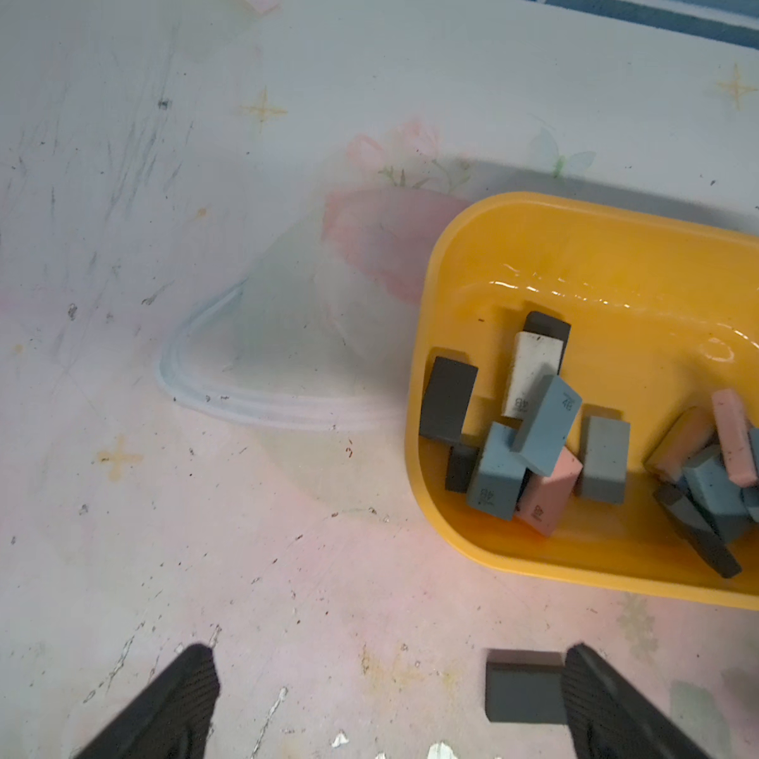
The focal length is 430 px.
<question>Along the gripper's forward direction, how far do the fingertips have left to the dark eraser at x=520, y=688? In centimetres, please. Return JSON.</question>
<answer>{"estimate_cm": 7}</answer>
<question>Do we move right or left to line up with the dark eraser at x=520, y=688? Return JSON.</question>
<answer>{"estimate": "right"}</answer>
